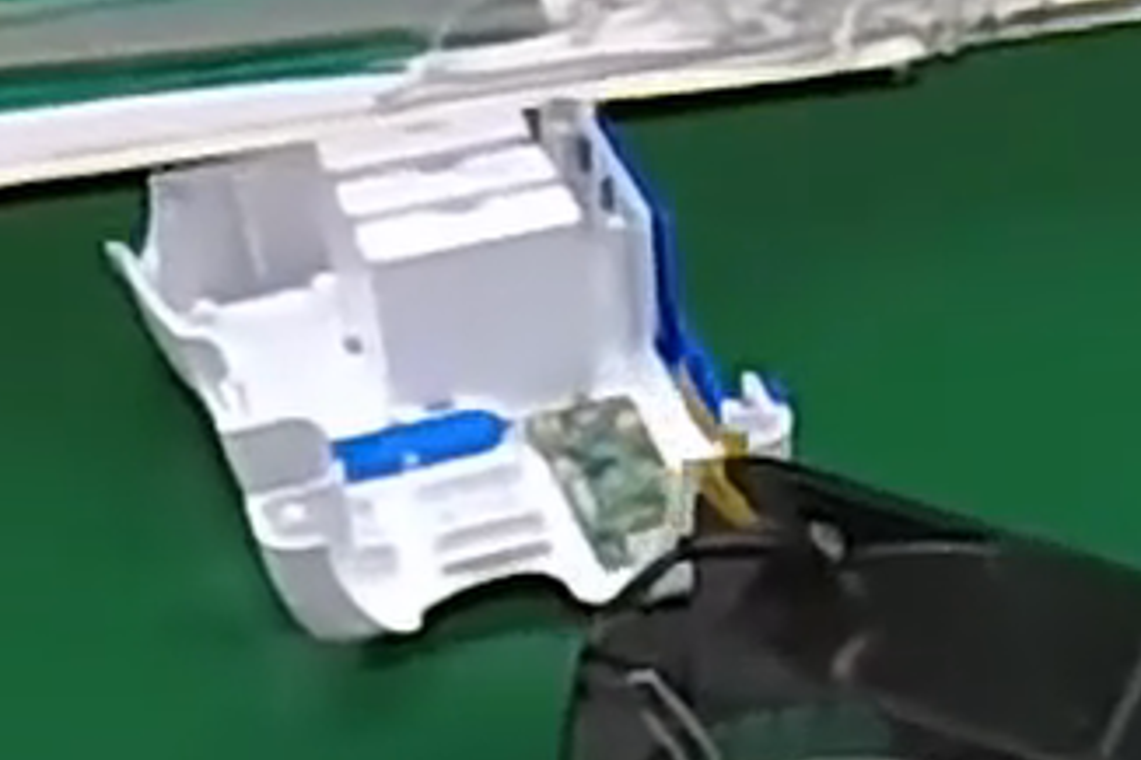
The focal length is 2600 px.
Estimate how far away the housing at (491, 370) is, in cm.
71.0
